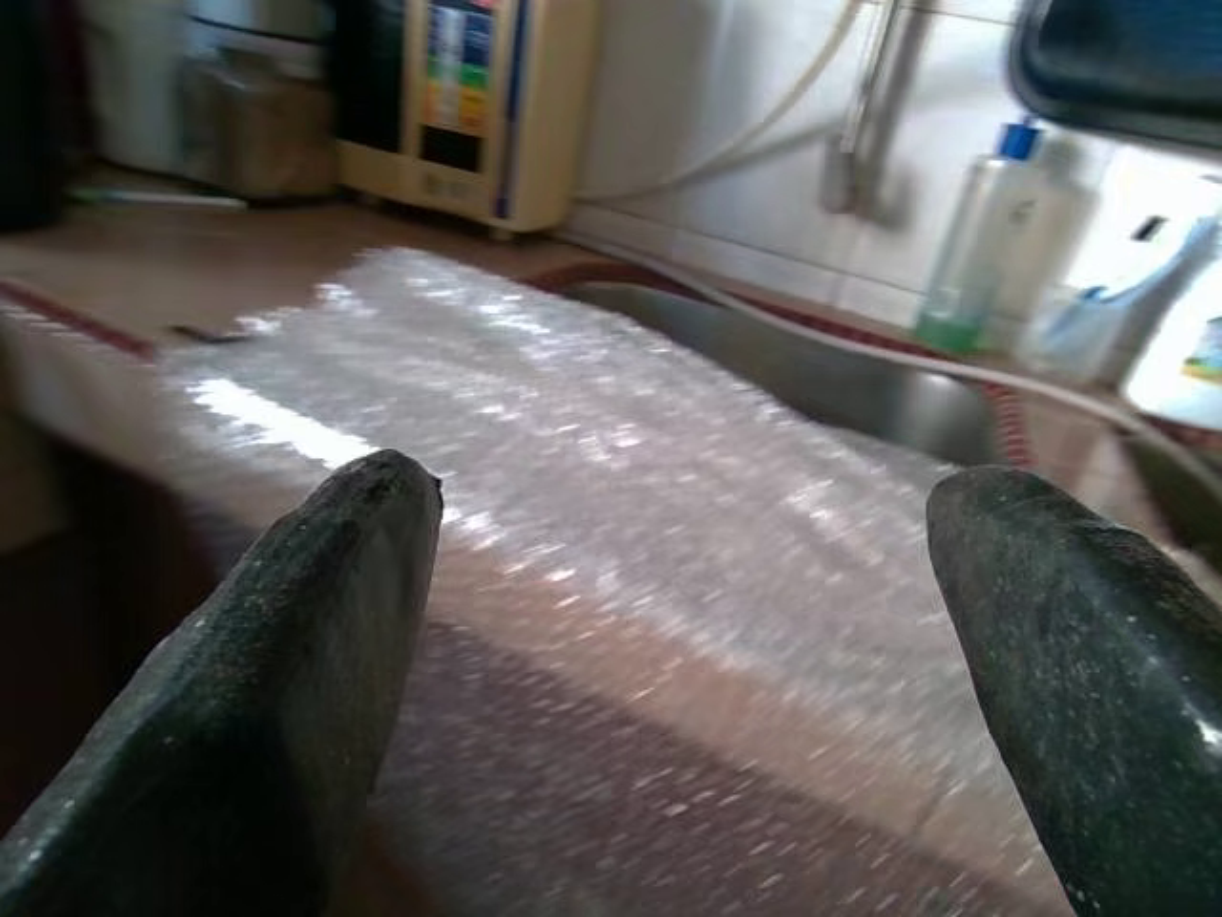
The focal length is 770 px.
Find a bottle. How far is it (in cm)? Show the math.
Pixel: (999, 199)
Endpoints: (953, 222), (1020, 247)
Size in the image = √((1020 - 953)² + (247 - 222)²) = 72 px
Actual size ≈ 6.2 cm
Depth = focal length × actual size / size in the image = 770 × 6.2 / 72 = 66.3 cm
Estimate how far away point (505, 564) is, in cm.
30.9
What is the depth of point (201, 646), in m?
0.06
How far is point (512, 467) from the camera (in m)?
0.33
